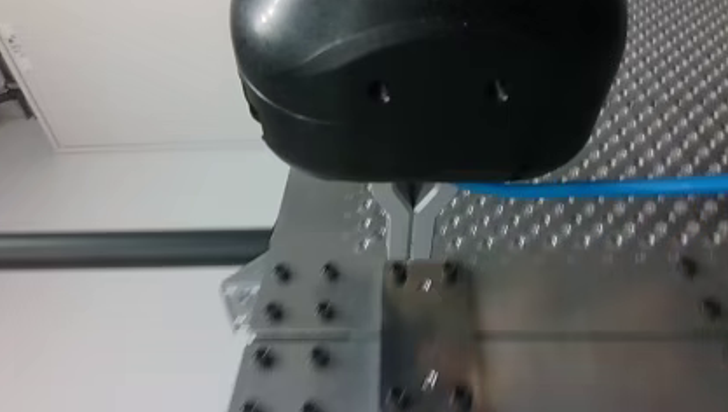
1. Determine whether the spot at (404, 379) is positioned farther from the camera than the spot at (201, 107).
No.
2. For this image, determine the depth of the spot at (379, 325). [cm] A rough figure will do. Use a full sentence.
Measured from the camera, the spot at (379, 325) is 29 centimeters away.
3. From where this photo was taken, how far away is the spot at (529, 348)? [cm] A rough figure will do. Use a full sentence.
From where the picture was taken, the spot at (529, 348) is about 28 centimeters away.
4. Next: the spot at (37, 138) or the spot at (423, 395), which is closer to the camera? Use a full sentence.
Measured from the camera, the closer of the spot at (37, 138) and the spot at (423, 395) is the spot at (423, 395).
